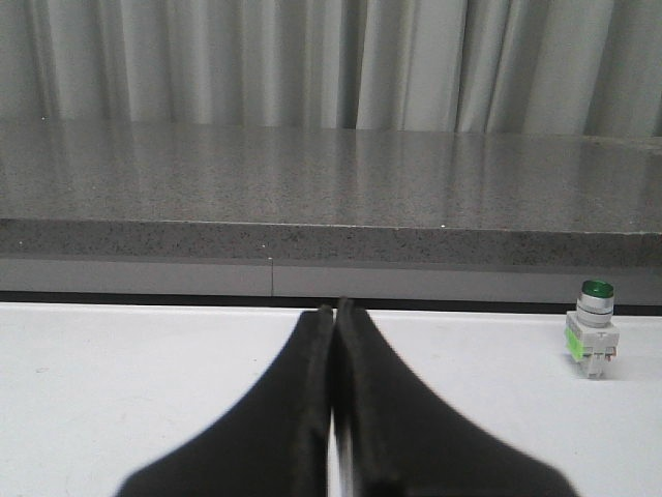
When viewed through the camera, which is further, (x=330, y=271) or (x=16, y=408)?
(x=330, y=271)

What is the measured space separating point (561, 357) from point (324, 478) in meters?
0.458

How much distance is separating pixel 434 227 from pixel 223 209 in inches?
8.89

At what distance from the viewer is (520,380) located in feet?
1.436

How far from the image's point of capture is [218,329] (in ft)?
1.658

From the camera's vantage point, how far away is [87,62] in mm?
1087

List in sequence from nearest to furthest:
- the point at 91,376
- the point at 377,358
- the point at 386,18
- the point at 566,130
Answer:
the point at 377,358 < the point at 91,376 < the point at 386,18 < the point at 566,130

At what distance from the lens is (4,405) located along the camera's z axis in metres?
0.394

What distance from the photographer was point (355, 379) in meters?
0.087

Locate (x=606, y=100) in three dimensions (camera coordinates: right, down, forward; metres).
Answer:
(0.622, -0.282, 1.159)

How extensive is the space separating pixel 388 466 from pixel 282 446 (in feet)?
0.046

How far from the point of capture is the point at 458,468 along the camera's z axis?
59mm

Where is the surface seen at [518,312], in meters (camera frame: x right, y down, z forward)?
(0.202, 0.094, 0.552)

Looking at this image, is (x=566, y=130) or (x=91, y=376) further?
(x=566, y=130)

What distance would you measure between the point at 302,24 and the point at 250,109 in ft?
0.686

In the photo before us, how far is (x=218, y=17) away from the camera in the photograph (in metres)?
1.042

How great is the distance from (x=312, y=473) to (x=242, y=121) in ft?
3.676

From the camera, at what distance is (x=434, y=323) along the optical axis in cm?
52.6

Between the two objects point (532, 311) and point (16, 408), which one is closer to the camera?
point (16, 408)

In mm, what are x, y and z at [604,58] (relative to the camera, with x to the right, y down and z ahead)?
(587, -359, 1101)

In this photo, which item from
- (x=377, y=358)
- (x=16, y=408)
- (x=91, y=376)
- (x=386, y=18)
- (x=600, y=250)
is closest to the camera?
(x=377, y=358)

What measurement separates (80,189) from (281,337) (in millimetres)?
316

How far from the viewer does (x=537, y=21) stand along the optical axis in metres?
1.065
